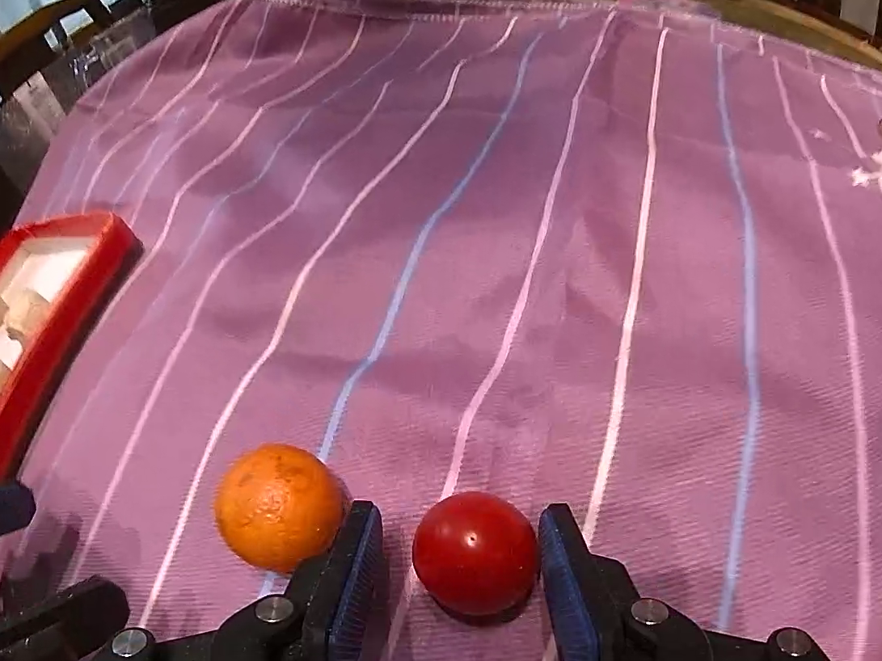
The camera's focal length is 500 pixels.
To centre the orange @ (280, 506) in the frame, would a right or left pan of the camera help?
Left.
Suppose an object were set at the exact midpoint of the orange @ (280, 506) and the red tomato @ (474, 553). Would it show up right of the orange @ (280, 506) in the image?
Yes.
